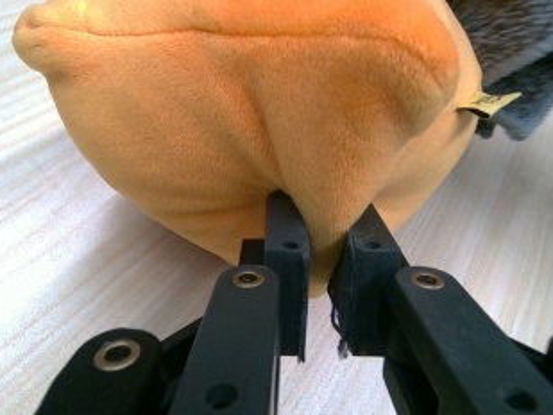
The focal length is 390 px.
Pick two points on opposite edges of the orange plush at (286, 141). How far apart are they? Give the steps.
Physical size ≈ 10.7 cm
Opposite edges: (74, 141), (469, 141)
Apparent size = 469 − 74 = 395 px
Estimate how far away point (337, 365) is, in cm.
14.8
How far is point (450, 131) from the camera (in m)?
0.10
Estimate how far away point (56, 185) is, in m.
0.16
